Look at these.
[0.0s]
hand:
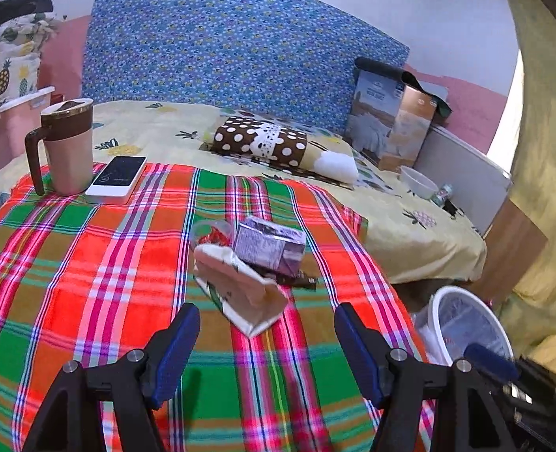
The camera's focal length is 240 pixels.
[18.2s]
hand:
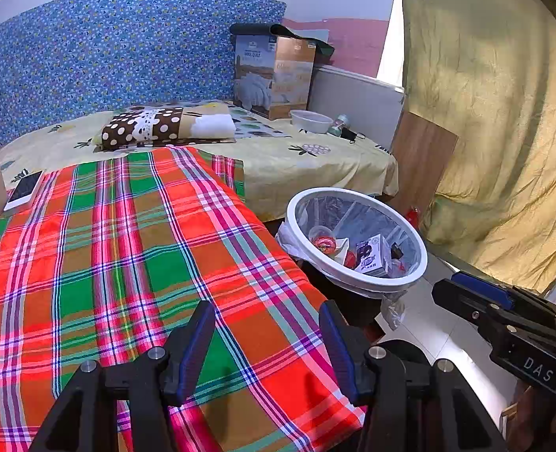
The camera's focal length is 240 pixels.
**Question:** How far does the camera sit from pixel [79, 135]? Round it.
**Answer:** 76 centimetres

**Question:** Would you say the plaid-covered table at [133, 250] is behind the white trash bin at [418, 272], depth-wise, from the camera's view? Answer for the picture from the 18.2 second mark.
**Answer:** No

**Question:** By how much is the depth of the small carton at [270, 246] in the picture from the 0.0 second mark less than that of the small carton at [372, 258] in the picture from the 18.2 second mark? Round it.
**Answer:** 10 centimetres

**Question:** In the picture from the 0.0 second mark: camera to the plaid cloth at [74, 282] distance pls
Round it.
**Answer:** 17 centimetres

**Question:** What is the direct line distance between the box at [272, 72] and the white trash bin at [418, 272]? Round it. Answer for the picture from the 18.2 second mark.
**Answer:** 119 centimetres

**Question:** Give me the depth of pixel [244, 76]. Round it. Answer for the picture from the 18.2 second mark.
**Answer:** 126 centimetres

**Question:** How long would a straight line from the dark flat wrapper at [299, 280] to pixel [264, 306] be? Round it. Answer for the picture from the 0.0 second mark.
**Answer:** 7 centimetres

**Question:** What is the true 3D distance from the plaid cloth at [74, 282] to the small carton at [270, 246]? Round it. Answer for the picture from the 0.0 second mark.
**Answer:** 20 centimetres

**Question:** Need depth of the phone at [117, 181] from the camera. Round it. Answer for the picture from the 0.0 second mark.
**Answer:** 30 centimetres

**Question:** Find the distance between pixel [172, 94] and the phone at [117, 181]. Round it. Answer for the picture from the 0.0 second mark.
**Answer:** 109 centimetres

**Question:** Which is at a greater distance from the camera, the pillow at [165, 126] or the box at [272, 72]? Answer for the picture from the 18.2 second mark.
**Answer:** The box

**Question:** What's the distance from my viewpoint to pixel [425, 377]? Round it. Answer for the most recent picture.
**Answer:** 6 centimetres

